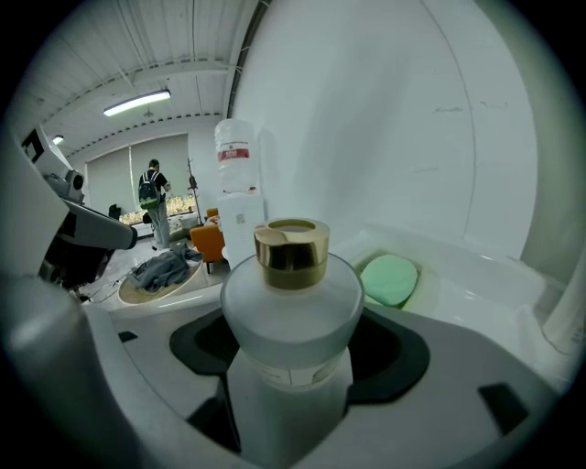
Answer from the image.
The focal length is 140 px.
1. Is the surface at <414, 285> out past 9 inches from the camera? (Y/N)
N
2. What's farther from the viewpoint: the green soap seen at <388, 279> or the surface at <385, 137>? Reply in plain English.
That would be the surface at <385, 137>.
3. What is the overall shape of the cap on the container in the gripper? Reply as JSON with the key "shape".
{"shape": "cylindrical"}
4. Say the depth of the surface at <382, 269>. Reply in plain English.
5.6 inches or so.
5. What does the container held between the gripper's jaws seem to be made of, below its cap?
Frosted glass or plastic
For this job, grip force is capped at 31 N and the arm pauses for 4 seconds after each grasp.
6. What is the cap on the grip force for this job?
The grip force is capped at 31 N.
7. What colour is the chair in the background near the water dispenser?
Orange
